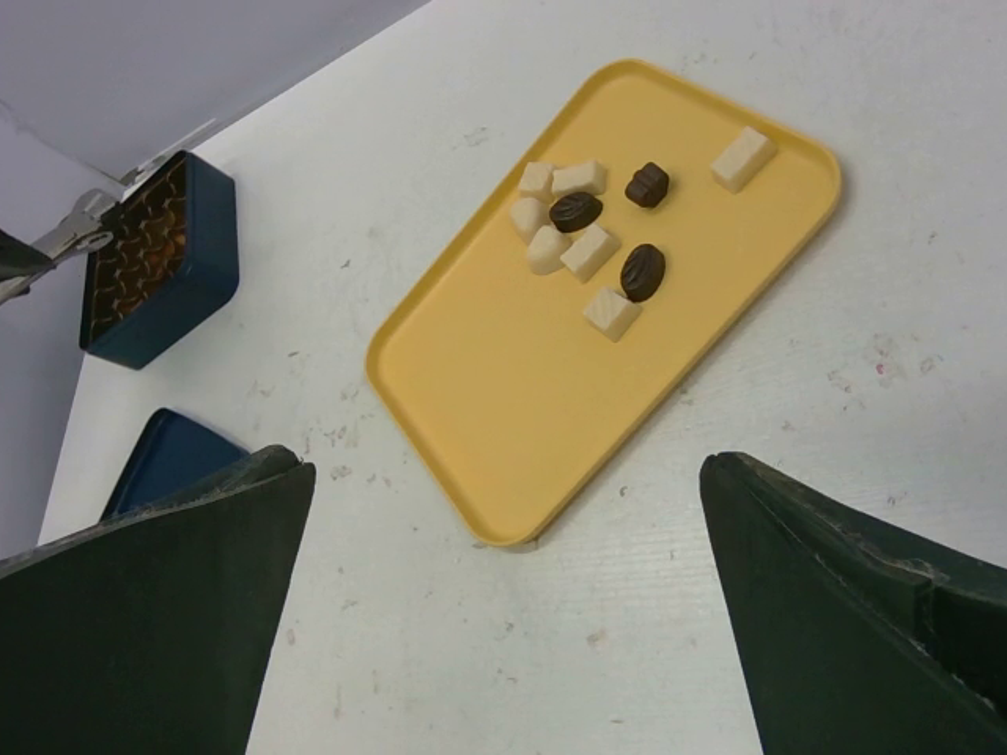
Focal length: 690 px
real length of the yellow tray:
30.9 centimeters.
the cream cube at (745,156) z-depth:
40.1 centimeters.
the dark blue box at (161,276) vs the yellow tray closest:
The yellow tray.
